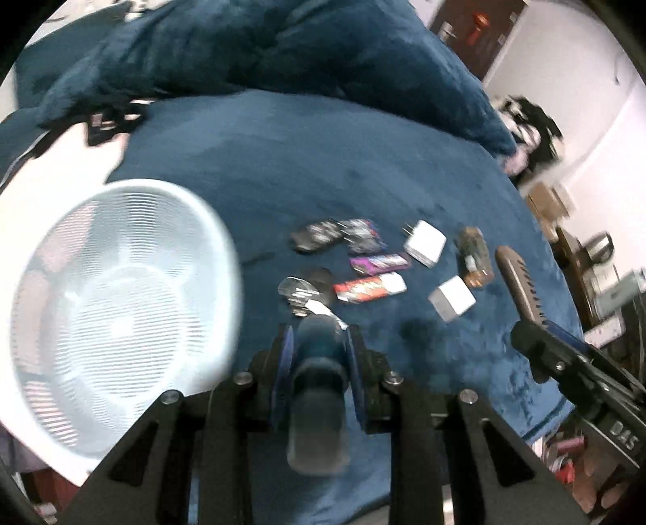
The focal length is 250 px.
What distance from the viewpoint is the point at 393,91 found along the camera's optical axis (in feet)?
1.715

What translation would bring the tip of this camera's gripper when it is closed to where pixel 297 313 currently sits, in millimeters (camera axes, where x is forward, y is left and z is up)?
(106, 24, -7)

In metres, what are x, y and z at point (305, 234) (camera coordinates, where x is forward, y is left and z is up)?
(0.281, 0.019, 0.040)

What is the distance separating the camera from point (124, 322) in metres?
0.186

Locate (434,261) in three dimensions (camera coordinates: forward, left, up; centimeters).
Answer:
(31.6, -15.2, 1.2)

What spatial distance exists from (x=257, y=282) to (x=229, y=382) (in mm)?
175

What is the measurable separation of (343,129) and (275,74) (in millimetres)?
251

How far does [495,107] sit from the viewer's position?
115.9cm

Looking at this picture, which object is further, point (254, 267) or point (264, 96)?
point (264, 96)

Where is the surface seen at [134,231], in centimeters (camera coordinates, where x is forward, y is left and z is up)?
(22.0, 21.2, 4.3)

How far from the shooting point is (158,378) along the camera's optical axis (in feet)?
0.566

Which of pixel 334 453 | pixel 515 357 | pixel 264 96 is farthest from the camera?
pixel 264 96

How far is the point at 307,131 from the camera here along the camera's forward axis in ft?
1.419

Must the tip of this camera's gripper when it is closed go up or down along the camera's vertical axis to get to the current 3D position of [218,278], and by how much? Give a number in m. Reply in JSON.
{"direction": "up", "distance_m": 0.029}

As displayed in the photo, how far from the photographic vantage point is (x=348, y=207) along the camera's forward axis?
13.21 inches

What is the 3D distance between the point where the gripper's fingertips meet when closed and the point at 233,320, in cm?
6.0

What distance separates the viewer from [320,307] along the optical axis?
9.48 inches

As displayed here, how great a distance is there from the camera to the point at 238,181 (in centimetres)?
31.8

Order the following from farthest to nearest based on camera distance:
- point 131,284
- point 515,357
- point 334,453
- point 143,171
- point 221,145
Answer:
1. point 221,145
2. point 143,171
3. point 515,357
4. point 131,284
5. point 334,453

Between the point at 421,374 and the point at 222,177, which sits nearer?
the point at 421,374

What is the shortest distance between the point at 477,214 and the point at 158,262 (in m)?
0.529

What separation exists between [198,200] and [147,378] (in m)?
0.168

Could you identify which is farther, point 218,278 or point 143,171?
point 143,171

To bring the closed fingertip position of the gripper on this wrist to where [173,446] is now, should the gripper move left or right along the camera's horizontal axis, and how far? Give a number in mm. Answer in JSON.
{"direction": "left", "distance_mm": 42}

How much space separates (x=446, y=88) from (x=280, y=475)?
33.04 inches

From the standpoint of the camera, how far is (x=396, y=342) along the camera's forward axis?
0.245 meters

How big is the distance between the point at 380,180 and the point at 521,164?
1435mm
